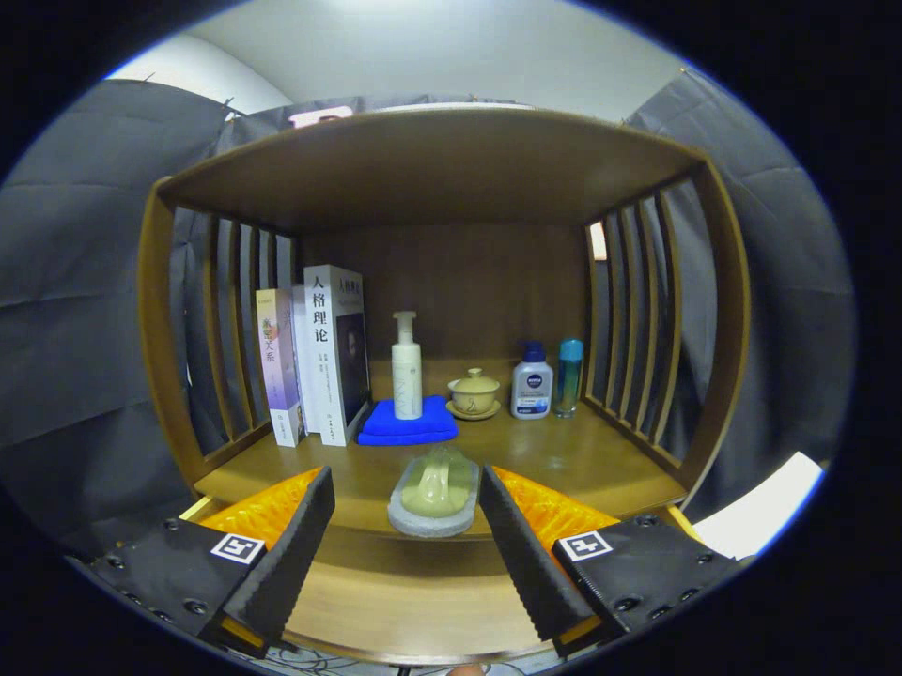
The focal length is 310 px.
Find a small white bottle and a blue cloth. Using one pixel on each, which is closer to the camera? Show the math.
Small white bottle: at (531, 374), depth ≈ 44.1 cm
Blue cloth: at (385, 430), depth ≈ 39.9 cm
Comparison: 39.9 < 44.1
Closer: blue cloth
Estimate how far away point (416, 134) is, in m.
0.185
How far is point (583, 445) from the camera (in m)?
0.345
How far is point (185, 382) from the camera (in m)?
0.731
